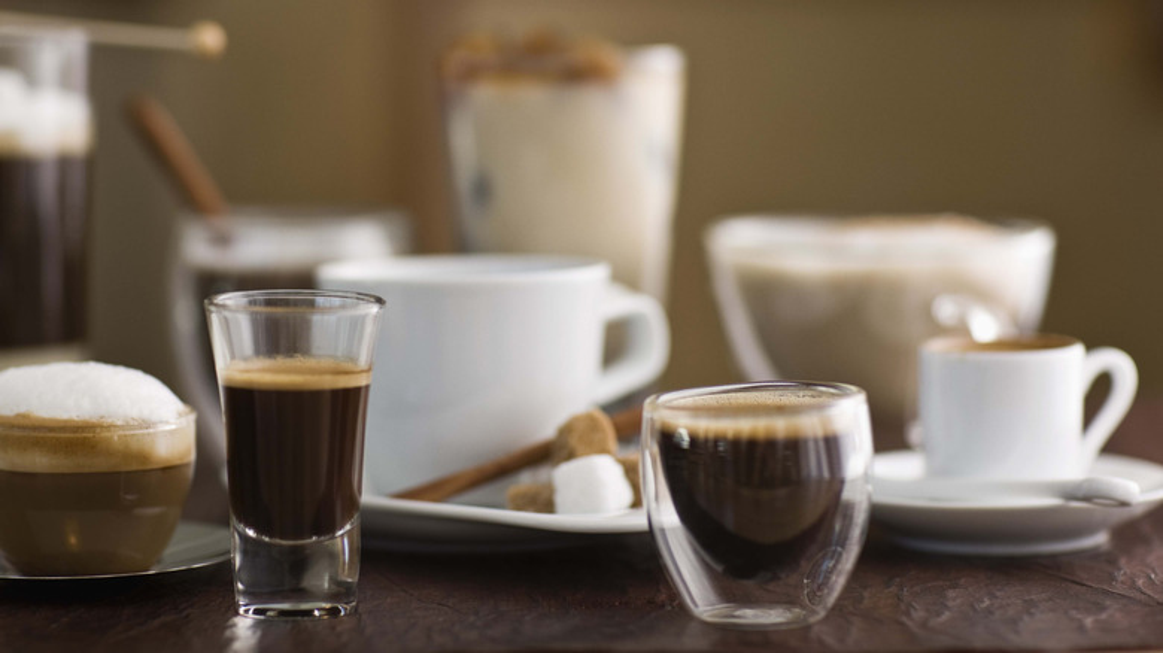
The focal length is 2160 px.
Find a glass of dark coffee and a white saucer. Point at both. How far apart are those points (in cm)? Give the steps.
Glass of dark coffee: pixel (295, 443), depth: about 61.8 cm
White saucer: pixel (482, 525), depth: about 67.4 cm
Offset in the image plane: about 5.8 cm
Depth offset = 67.4 - 61.8 = 5.6 cm
Total distance = sqrt(offset in the image plane^2 + depth offset^2) = sqrt(5.8^2 + 5.6^2) = 8.1 cm
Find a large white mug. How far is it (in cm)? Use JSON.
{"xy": [492, 354], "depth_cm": 72.8}
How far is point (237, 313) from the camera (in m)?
0.618
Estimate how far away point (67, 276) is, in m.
0.939
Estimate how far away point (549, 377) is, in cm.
73.9
